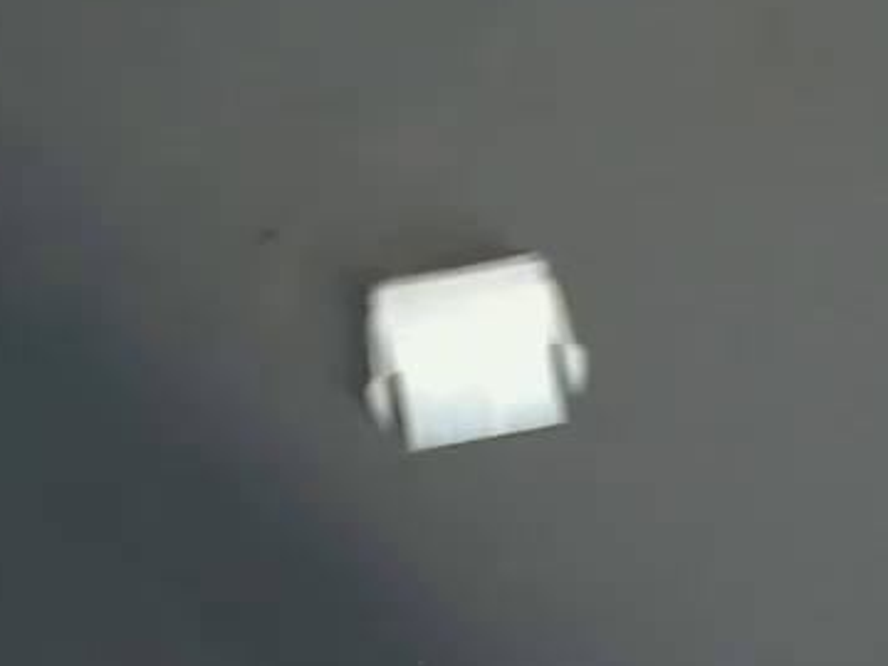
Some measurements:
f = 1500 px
* **required jaw opening for the tiny white terminal near [471, 352]:** 3 cm.
* **the tiny white terminal near [471, 352] depth:** 21 cm.
